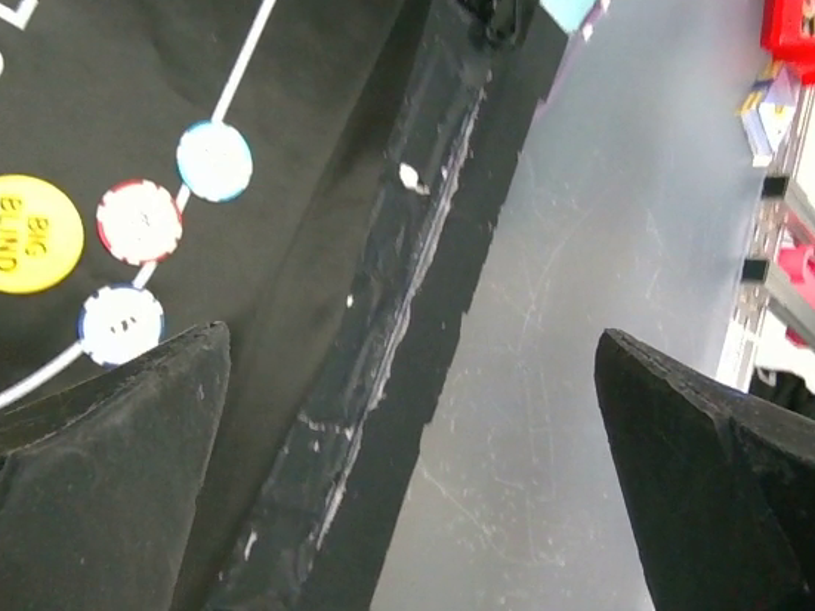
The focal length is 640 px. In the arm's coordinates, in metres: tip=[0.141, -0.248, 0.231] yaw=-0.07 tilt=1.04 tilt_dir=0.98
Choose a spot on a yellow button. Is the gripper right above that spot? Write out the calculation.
Yellow button: at (18, 234)
Spot straight below the gripper: (133, 288)
Error right in the picture ≈ -0.049 m
Error up in the picture ≈ 0.026 m
Picture right, in the arm's axes = (cos(yaw), sin(yaw)) = (cos(-0.07), sin(-0.07)) = (0.998, -0.070)
Picture up, in the arm's axes = (-sin(yaw), cos(yaw)) = (0.070, 0.998)
Move = error right · picture right + error up · picture up = -0.049 · (0.998, -0.070) + 0.026 · (0.070, 0.998) = (-0.047, 0.029) m
Goal = tip + move = (0.141, -0.248) + (-0.047, 0.029) = (0.094, -0.219) m
Length of the move = √((-0.047)² + 0.029²) = 0.055 m
Lined up (within 0.02 m)? 0.055 ≥ 0.02, so no
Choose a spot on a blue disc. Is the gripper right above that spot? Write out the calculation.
Blue disc: at (215, 153)
Spot straight below the gripper: (133, 288)
Error right in the picture ≈ 0.041 m
Error up in the picture ≈ 0.069 m
Picture right, in the arm's axes = (cos(yaw), sin(yaw)) = (cos(-0.07), sin(-0.07)) = (0.998, -0.070)
Picture up, in the arm's axes = (-sin(yaw), cos(yaw)) = (0.070, 0.998)
Move = error right · picture right + error up · picture up = 0.041 · (0.998, -0.070) + 0.069 · (0.070, 0.998) = (0.046, 0.066) m
Goal = tip + move = (0.141, -0.248) + (0.046, 0.066) = (0.187, -0.182) m
Length of the move = √(0.046² + 0.066²) = 0.080 m
Lined up (within 0.02 m)? 0.080 ≥ 0.02, so no
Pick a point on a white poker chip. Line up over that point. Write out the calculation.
White poker chip: at (136, 215)
Spot straight below the gripper: (133, 288)
Error right in the picture ≈ 0.002 m
Error up in the picture ≈ 0.035 m
Picture right, in the arm's axes = (cos(yaw), sin(yaw)) = (cos(-0.07), sin(-0.07)) = (0.998, -0.070)
Picture up, in the arm's axes = (-sin(yaw), cos(yaw)) = (0.070, 0.998)
Move = error right · picture right + error up · picture up = 0.002 · (0.998, -0.070) + 0.035 · (0.070, 0.998) = (0.004, 0.035) m
Goal = tip + move = (0.141, -0.248) + (0.004, 0.035) = (0.145, -0.213) m
Length of the move = √(0.004² + 0.035²) = 0.035 m
Already lined up (within 0.02 m)? 0.035 ≥ 0.02, so no
